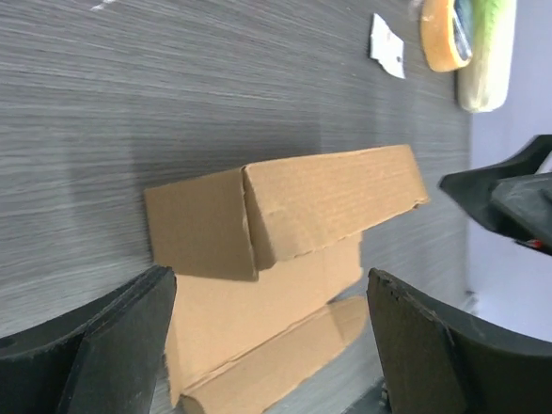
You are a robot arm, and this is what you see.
<question>The box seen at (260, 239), left or right of the fingertips, and how much?</question>
<answer>I'd say 5 mm to the left.</answer>
<question>How much farther forward along the gripper's pointing direction is the box than the fingertips?</question>
<answer>20 mm or so.</answer>
<question>Say the depth of the white paper tag seen at (386, 46).</question>
<answer>427 mm.</answer>
<question>How far left/right must the TCP travel to sit in line with the white paper tag seen at (386, 46)?</question>
<answer>About 133 mm to the right, I think.</answer>
